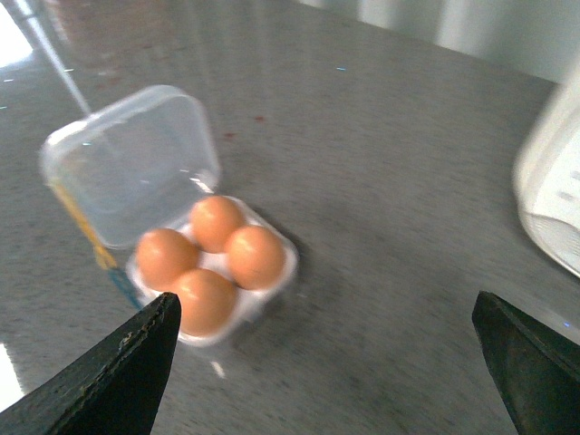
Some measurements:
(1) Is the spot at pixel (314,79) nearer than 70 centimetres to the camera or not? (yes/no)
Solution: yes
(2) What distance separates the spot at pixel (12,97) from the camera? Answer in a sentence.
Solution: In this image, the depth of the spot at pixel (12,97) is roughly 53.4 centimetres.
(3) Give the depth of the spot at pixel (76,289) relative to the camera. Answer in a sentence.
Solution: The camera is separated from the spot at pixel (76,289) by 29.5 centimetres.
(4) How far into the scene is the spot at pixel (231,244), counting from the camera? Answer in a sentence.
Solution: The spot at pixel (231,244) lies at roughly 24.2 centimetres from the camera.
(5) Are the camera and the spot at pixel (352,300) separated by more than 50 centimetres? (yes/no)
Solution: no
